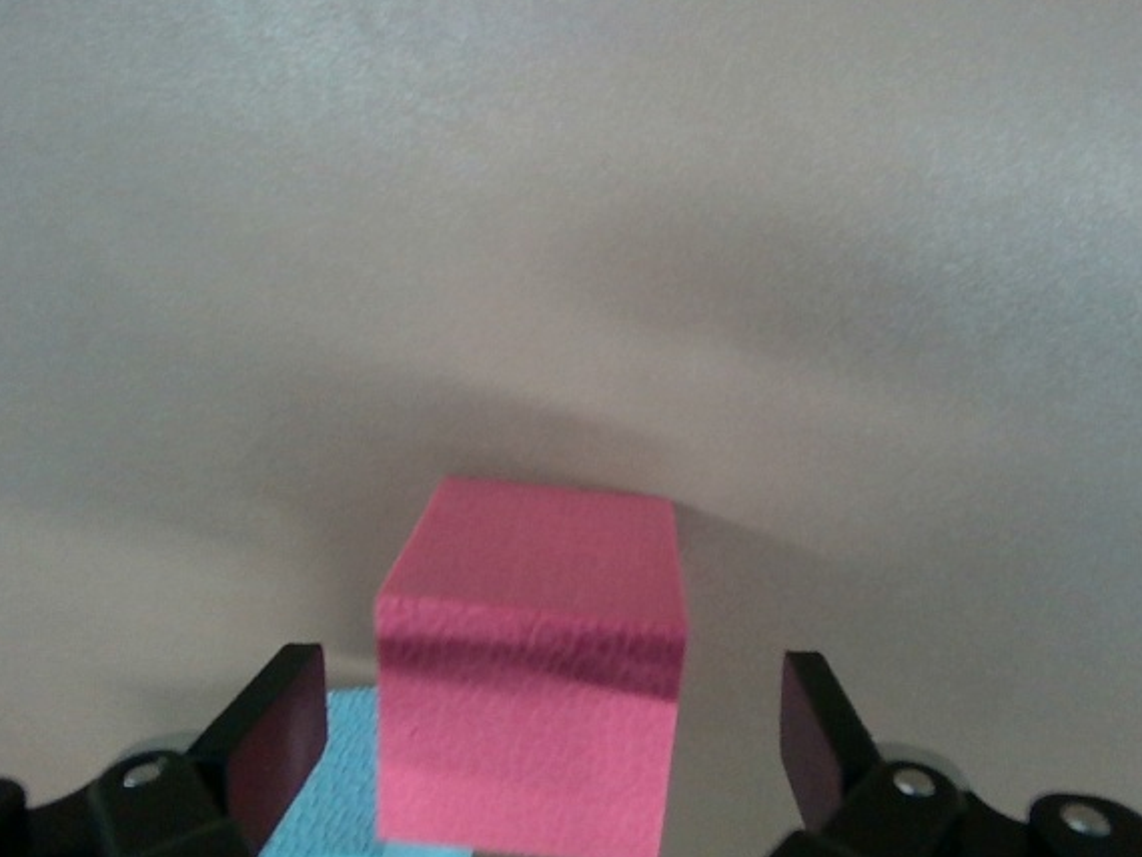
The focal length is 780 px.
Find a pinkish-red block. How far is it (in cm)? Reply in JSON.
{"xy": [533, 679], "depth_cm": 15.0}
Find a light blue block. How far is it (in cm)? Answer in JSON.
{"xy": [327, 789], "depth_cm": 18.6}
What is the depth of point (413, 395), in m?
0.194
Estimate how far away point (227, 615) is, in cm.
21.6
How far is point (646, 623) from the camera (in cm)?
14.7
